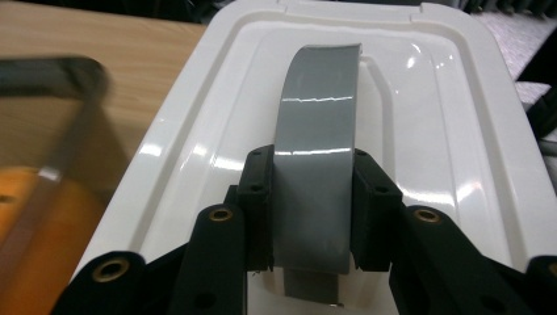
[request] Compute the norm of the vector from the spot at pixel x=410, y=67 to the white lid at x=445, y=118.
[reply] About 0.050 m.
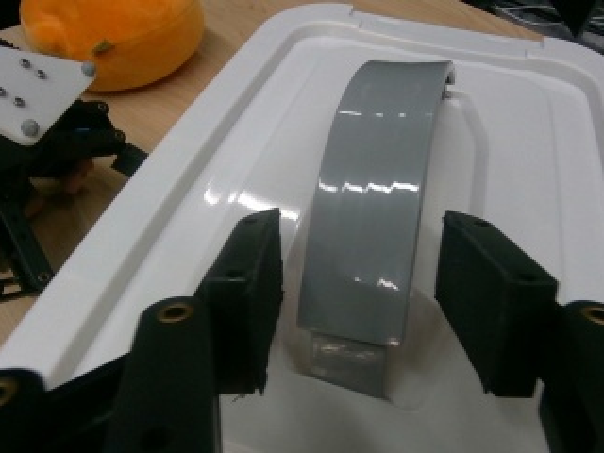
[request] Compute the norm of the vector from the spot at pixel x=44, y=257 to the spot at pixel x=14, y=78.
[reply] About 0.088 m.
